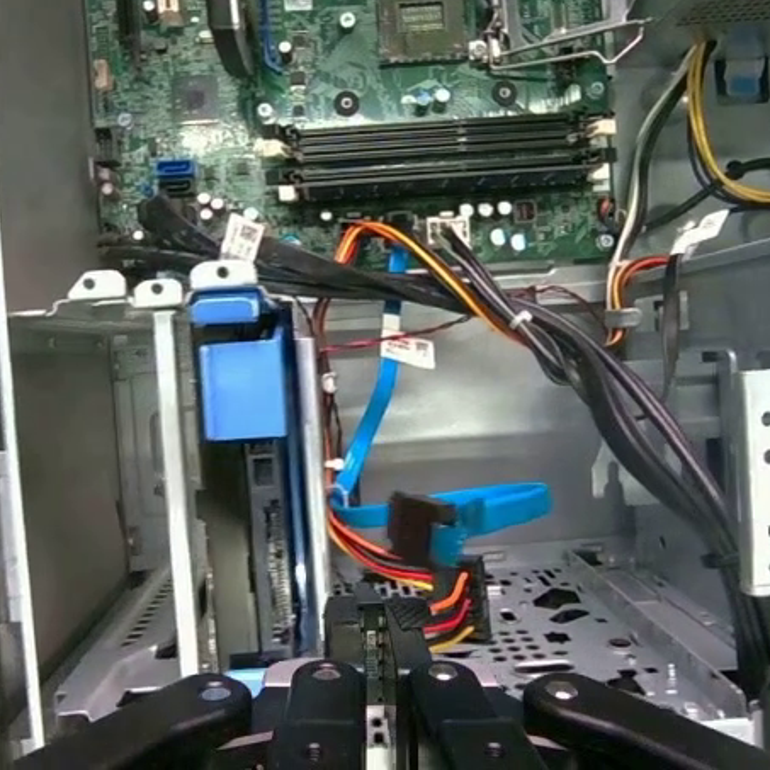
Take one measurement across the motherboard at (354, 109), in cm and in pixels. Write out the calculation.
Actual size ~ 24.4 cm
Opposite edges: (94, 109), (609, 109)
Size in the image = 609 - 94 = 515 px
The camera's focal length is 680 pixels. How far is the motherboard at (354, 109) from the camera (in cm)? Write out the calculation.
Depth = focal length * actual size / size in the image = 680 * 24.4 / 515 = 32.2 cm
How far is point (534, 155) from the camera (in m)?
0.314
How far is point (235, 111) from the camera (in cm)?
31.9
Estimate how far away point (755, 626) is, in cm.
20.0
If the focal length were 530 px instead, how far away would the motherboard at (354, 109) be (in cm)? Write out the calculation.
Depth = focal length * actual size / size in the image = 530 * 24.4 / 515 = 25.1 cm
